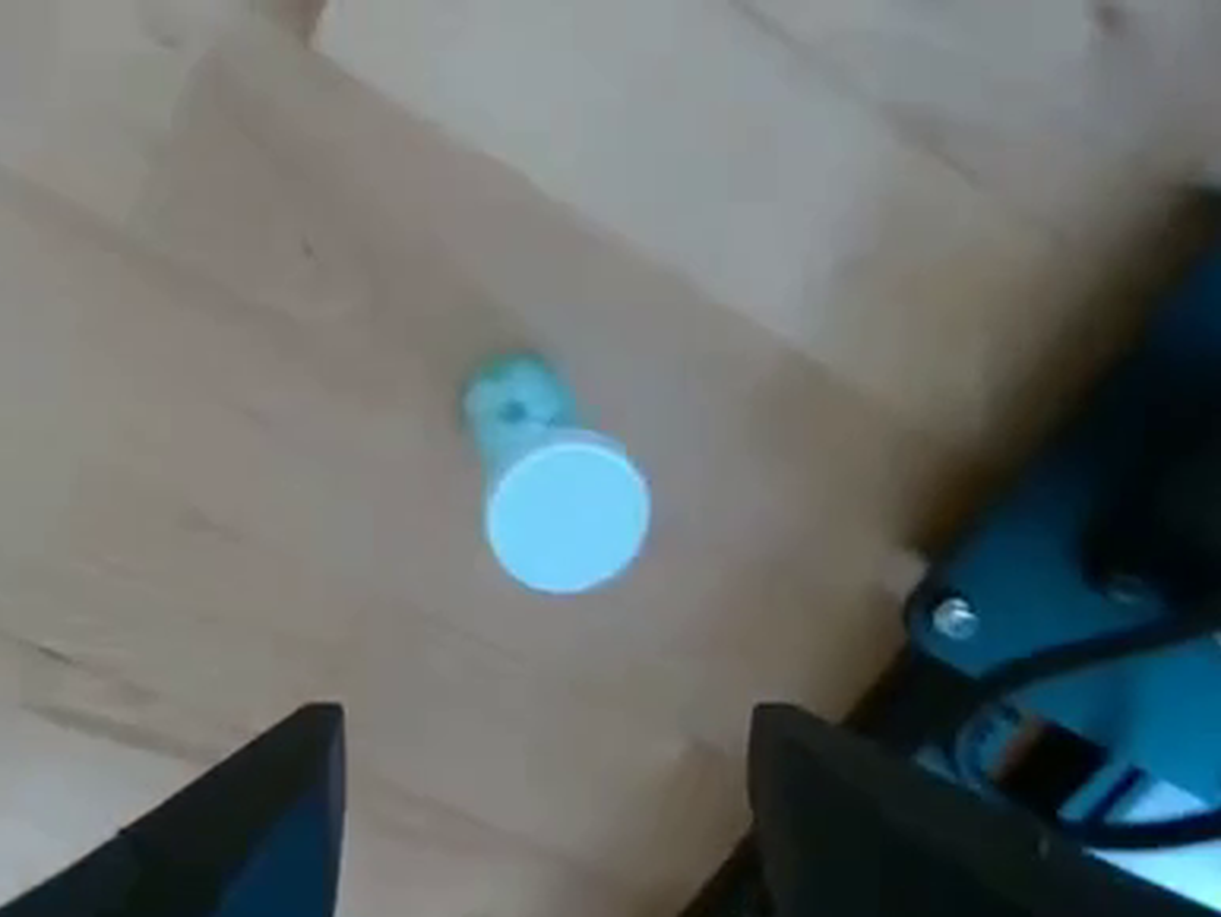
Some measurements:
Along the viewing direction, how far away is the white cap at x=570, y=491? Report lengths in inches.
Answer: 6.2 in.
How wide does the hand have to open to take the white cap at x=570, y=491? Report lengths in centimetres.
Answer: 2.5 cm.
